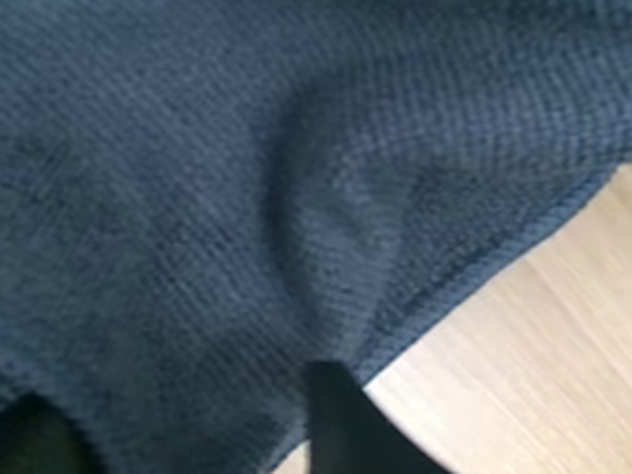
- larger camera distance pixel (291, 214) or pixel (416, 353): pixel (416, 353)
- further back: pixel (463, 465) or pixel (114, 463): pixel (463, 465)
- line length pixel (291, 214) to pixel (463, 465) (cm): 8
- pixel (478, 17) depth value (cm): 11
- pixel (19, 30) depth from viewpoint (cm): 10
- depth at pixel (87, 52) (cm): 10
